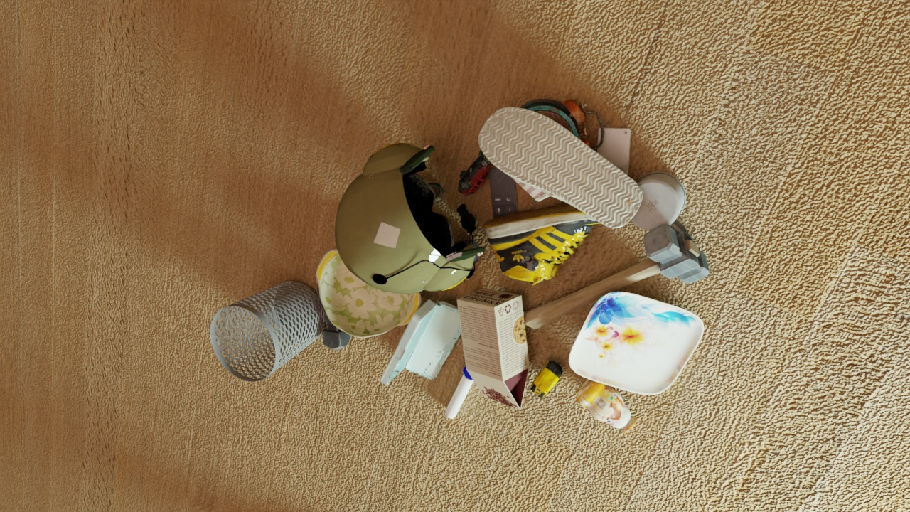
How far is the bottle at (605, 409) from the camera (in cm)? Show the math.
Edge pixels: (583, 384), (631, 428)
Real size parallel to the image plane: about 11.4 cm
Apparent size = sqrt((631 - 583)^2 + (428 - 384)^2) = 65 px
Focal length: about 650 px
Distance = focal length * real size / apparent size = 650 * 11.4 / 65 = 114.0 cm
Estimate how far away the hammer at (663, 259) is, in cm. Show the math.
Edge pixels: (525, 315), (706, 259)
Real size parallel to the image plane: about 31.3 cm
Apparent size = sqrt((706 - 525)^2 + (315 - 259)^2) = 189 px
Distance = focal length * real size / apparent size = 650 * 31.3 / 189 = 107.6 cm
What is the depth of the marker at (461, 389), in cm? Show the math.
Edge pixels: (469, 373), (449, 419)
Real size parallel to the image plane: about 9.8 cm
Apparent size = sqrt((469 - 449)^2 + (419 - 373)^2) = 50 px
Distance = focal length * real size / apparent size = 650 * 9.8 / 50 = 127.4 cm
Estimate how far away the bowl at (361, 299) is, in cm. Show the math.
Edge pixels: (316, 272), (410, 320)
Real size parallel to the image plane: about 20.2 cm
Apparent size = sqrt((410 - 316)^2 + (320 - 272)^2) = 106 px
Distance = focal length * real size / apparent size = 650 * 20.2 / 106 = 123.9 cm
